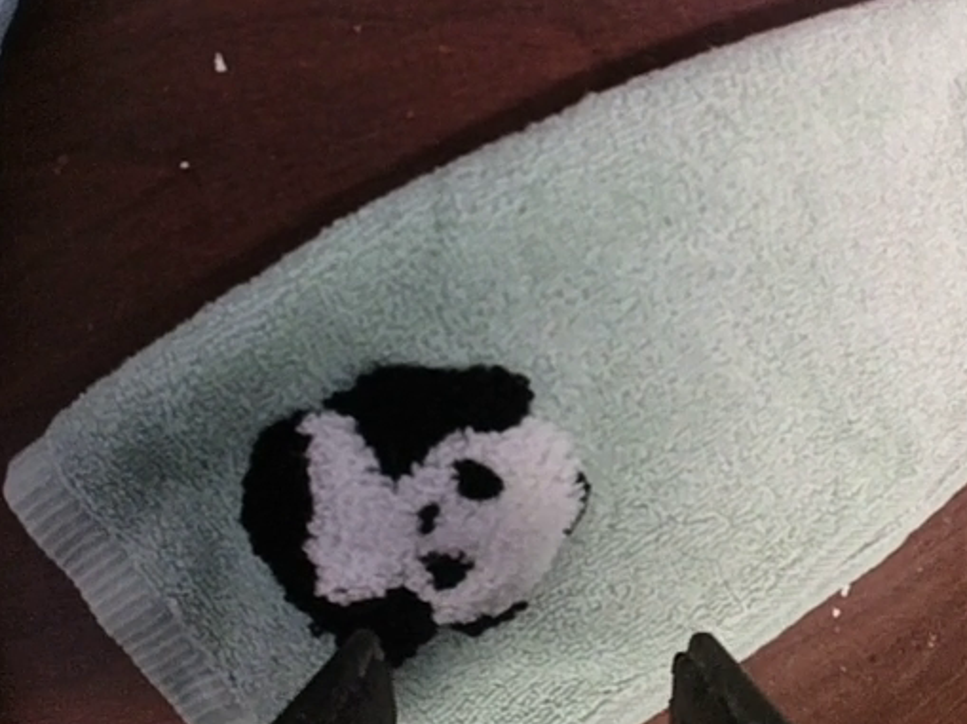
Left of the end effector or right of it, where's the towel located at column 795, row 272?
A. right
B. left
A. right
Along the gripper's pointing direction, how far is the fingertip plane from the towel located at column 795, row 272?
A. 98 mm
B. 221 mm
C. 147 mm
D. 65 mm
D. 65 mm
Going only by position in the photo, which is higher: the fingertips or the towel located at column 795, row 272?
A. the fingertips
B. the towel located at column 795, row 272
B. the towel located at column 795, row 272
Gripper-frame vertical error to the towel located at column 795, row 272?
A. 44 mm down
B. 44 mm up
B. 44 mm up
